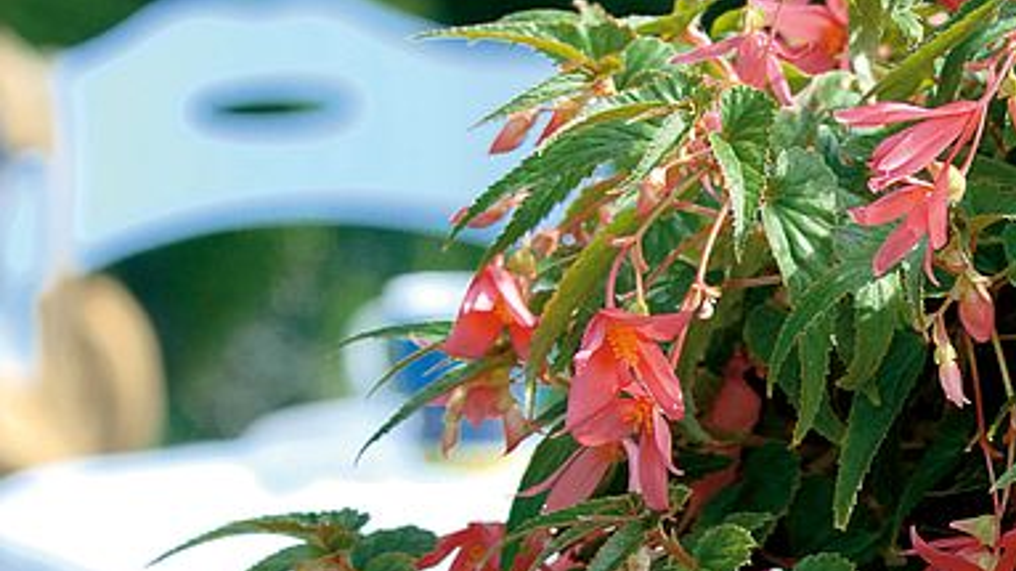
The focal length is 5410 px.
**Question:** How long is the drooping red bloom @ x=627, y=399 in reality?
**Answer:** 0.2 feet.

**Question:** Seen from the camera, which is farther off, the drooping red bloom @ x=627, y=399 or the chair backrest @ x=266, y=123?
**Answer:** The chair backrest.

